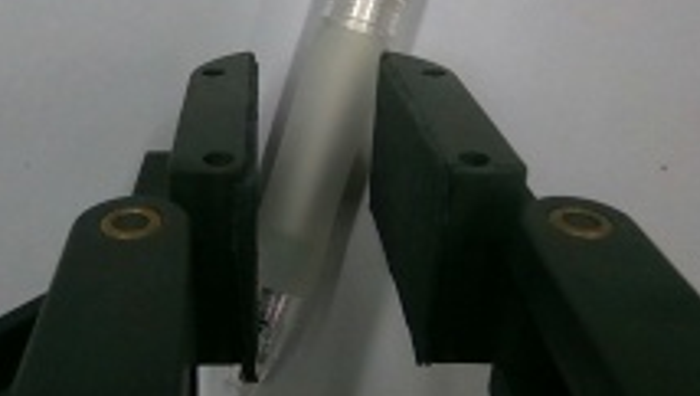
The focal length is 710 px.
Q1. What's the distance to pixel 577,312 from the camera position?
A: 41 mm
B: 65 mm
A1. B

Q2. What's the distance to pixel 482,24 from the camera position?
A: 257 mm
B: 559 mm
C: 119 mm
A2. C

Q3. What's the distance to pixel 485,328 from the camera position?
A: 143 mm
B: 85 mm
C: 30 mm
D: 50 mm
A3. B

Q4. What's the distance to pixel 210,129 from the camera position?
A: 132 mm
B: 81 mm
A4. B

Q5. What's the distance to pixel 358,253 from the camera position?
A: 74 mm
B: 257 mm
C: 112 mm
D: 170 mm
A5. C

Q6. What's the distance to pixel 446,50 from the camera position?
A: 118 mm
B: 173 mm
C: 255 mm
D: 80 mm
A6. A

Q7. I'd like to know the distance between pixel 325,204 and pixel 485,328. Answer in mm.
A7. 28 mm

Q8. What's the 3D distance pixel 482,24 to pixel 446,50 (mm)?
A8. 8 mm

